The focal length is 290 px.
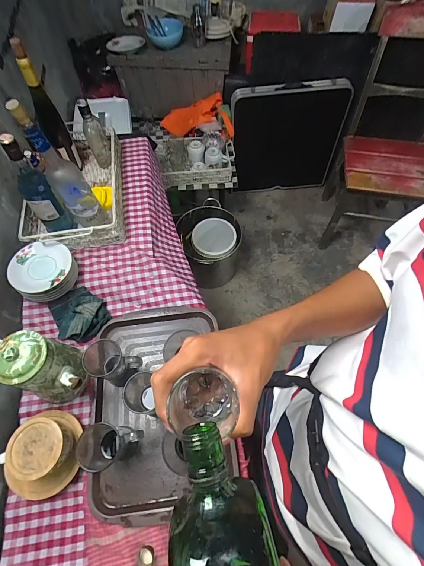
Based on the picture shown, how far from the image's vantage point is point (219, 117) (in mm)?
1476

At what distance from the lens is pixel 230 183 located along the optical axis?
1.419 metres

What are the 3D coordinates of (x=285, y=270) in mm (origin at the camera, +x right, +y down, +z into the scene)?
(424, -72, 1657)

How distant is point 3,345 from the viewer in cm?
52.3

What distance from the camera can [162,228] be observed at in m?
0.908

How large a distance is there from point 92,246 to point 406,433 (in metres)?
0.798

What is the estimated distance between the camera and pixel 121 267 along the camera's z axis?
0.788m

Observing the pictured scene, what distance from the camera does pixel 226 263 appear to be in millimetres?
1627

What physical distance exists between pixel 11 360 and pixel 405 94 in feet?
6.435

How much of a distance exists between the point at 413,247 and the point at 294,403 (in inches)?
10.69

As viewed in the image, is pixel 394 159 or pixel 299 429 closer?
pixel 299 429

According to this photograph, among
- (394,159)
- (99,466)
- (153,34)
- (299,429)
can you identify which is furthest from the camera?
(394,159)

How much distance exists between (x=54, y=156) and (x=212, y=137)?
0.970m

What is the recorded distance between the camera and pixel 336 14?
1308mm

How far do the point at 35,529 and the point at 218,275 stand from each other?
1227mm

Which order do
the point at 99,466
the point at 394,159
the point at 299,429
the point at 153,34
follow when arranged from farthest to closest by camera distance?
1. the point at 394,159
2. the point at 153,34
3. the point at 99,466
4. the point at 299,429

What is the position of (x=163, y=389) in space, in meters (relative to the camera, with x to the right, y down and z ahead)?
(-0.039, 0.086, 0.232)

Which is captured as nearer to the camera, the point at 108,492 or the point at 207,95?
the point at 108,492

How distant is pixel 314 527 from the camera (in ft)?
1.184

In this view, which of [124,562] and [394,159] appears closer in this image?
[124,562]

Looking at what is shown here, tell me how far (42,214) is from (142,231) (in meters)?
0.255

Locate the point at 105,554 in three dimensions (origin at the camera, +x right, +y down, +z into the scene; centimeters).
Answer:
(-20.0, 51.1, 54.2)

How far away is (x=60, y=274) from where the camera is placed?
70.6 centimetres
